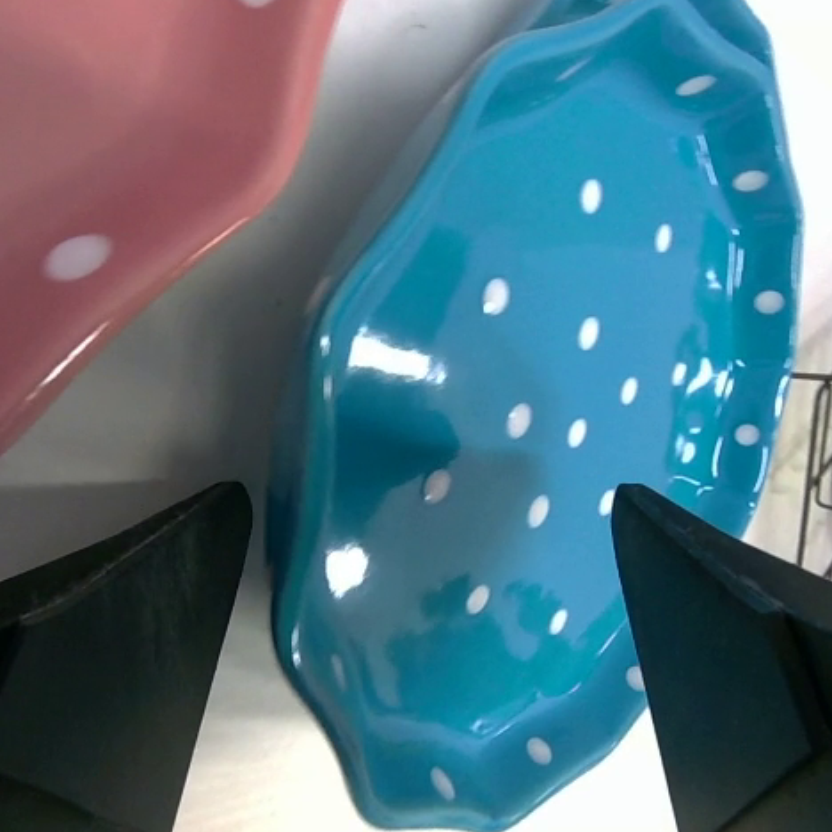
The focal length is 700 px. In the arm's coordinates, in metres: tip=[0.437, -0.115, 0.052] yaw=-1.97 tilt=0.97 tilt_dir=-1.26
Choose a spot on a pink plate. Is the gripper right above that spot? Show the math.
Pink plate: pixel (89, 130)
Where the gripper would land: (380, 478)
Gap right in the picture ~ -0.061 m
Gap up in the picture ~ 0.070 m
Picture right, in the arm's axes = (cos(yaw), sin(yaw)) = (cos(-1.97), sin(-1.97)) = (-0.389, -0.921)
Picture up, in the arm's axes = (-sin(yaw), cos(yaw)) = (0.921, -0.389)
Move = gap right * picture right + gap up * picture up = -0.061 * (-0.389, -0.921) + 0.070 * (0.921, -0.389) = (0.088, 0.029) m
New position = tip + move = (0.437, -0.115) + (0.088, 0.029) = (0.525, -0.086) m
Length of the move = sqrt(0.088**2 + 0.029**2) = 0.093 m
Lined up (within 0.02 m)? 0.093 >= 0.02, so no
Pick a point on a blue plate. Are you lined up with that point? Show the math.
Blue plate: pixel (562, 326)
Where the gripper would land: (380, 478)
Gap right in the picture ~ 0.060 m
Gap up in the picture ~ 0.027 m
Picture right, in the arm's axes = (cos(yaw), sin(yaw)) = (cos(-1.97), sin(-1.97)) = (-0.389, -0.921)
Picture up, in the arm's axes = (-sin(yaw), cos(yaw)) = (0.921, -0.389)
Move = gap right * picture right + gap up * picture up = 0.060 * (-0.389, -0.921) + 0.027 * (0.921, -0.389) = (0.002, -0.066) m
New position = tip + move = (0.437, -0.115) + (0.002, -0.066) = (0.439, -0.181) m
Length of the move = sqrt(0.002**2 + (-0.066)**2) = 0.066 m
Lined up (within 0.02 m)? 0.066 >= 0.02, so no
